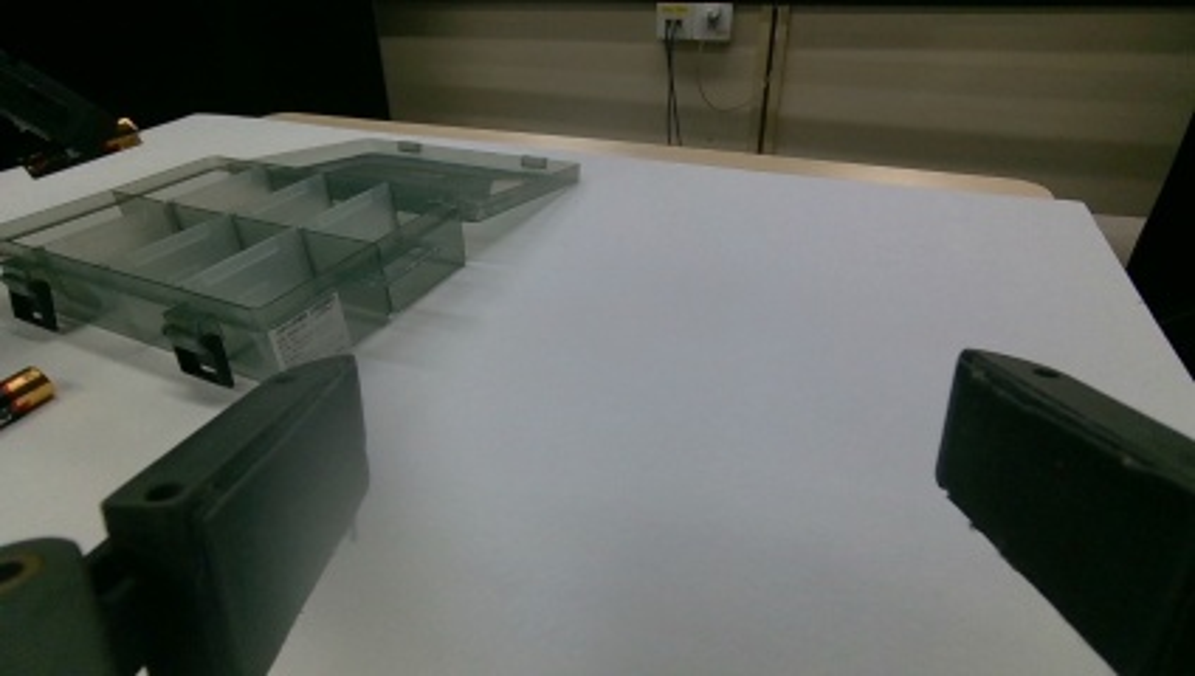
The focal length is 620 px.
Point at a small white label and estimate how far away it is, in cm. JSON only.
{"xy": [308, 339], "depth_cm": 24.4}
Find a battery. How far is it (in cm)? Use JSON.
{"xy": [32, 390], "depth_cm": 24.3}
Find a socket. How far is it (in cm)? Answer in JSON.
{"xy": [700, 29], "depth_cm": 141.5}
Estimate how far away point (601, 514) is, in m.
0.193
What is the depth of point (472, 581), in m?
0.175
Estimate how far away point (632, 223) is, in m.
0.374
